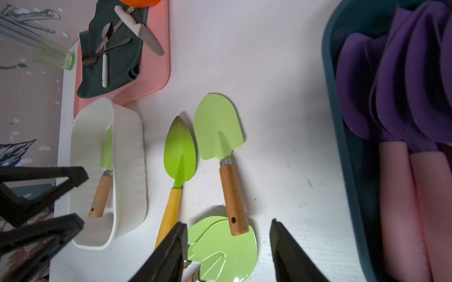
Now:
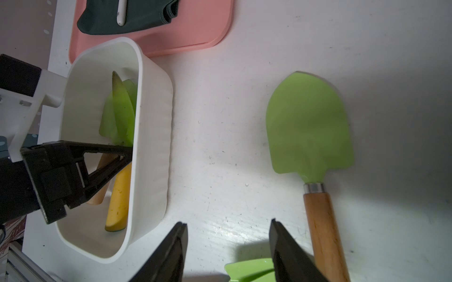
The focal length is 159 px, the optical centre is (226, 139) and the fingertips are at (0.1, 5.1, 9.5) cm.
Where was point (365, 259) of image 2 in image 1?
[262, 201]
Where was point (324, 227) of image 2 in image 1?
[226, 184]
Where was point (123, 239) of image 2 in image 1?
[111, 228]
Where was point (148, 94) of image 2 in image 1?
[120, 129]
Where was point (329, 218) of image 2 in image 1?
[229, 178]
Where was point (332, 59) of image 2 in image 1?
[225, 81]
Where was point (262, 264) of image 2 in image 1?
[206, 222]
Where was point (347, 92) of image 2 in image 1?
[235, 98]
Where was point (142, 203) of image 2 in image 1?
[123, 202]
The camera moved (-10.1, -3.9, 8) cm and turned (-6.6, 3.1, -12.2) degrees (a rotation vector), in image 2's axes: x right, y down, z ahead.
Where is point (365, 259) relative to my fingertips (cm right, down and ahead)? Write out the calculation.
In image 1: (262, 201)
Lens distortion: small
With the camera's turn undone = (262, 201) rotated by (6.6, -3.1, 12.2) degrees = (241, 185)
Shift in x = 241 - 365 = -124 px
Pixels from centre = 241 - 226 = 15 px
Depth = (focal length * move right - pixels from centre * move ahead) / shift = (159 * (-10.1) - 15 * 8) / (-124) = (-1605.9 - 120) / (-124) = -1725.9 / (-124) = 13.9 cm
Right of the camera ≈ 12.2 cm
Down from the camera ≈ 9.8 cm
Offset = (right, down, depth) - fingertips = (12.2, 9.8, 13.9) - (0.1, 5.1, 9.5) = (12.1, 4.7, 4.4) cm
Between the fingers? no
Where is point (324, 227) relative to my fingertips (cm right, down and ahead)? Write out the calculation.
In image 1: (226, 184)
Lens distortion: small
With the camera's turn undone = (226, 184) rotated by (6.6, -3.1, 12.2) degrees = (210, 163)
Shift in x = 210 - 324 = -114 px
Pixels from centre = 210 - 226 = -16 px
Depth = (focal length * move right - pixels from centre * move ahead) / shift = (159 * (-10.1) - (-16) * 8) / (-114) = (-1605.9 - (-128)) / (-114) = -1477.9 / (-114) = 13.0 cm
Right of the camera ≈ 8.1 cm
Down from the camera ≈ 6.7 cm
Offset = (right, down, depth) - fingertips = (8.1, 6.7, 13.0) - (0.1, 5.1, 9.5) = (8.0, 1.6, 3.5) cm
Between the fingers? no
